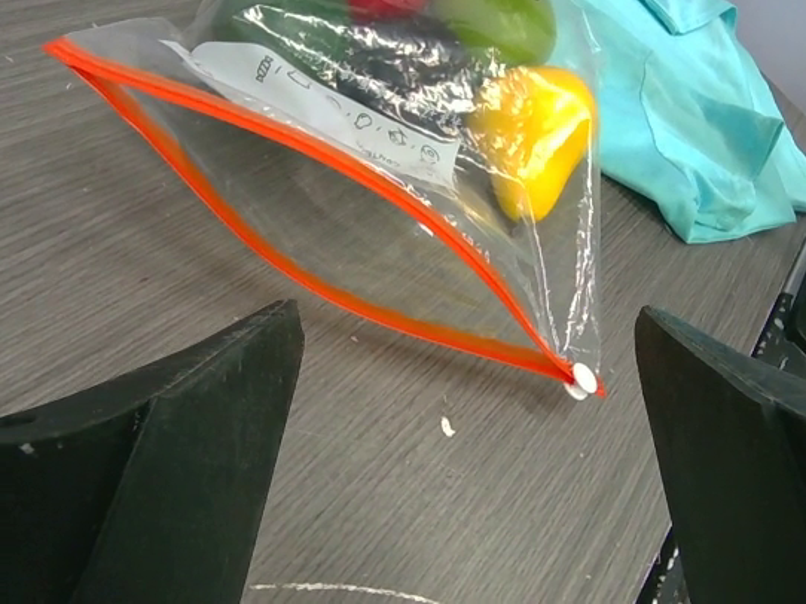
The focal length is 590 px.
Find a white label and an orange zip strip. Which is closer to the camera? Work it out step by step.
White label: pixel (249, 75), depth ≈ 24.1 cm
Orange zip strip: pixel (104, 75), depth ≈ 18.3 cm
Compare the depths: 18.3 < 24.1
Closer: orange zip strip
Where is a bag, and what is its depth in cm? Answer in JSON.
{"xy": [372, 101], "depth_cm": 27.6}
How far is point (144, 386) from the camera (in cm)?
9.0
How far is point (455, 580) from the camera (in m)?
0.230
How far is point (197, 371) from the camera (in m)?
0.096
